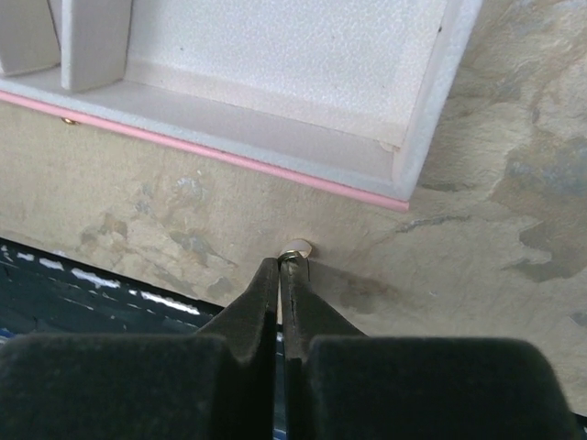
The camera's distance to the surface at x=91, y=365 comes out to 32 mm.
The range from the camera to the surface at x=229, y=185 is 144 mm.
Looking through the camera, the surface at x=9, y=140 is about 163 mm away.
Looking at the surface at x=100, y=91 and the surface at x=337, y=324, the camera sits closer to the surface at x=337, y=324.
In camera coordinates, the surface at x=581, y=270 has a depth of 123 mm.
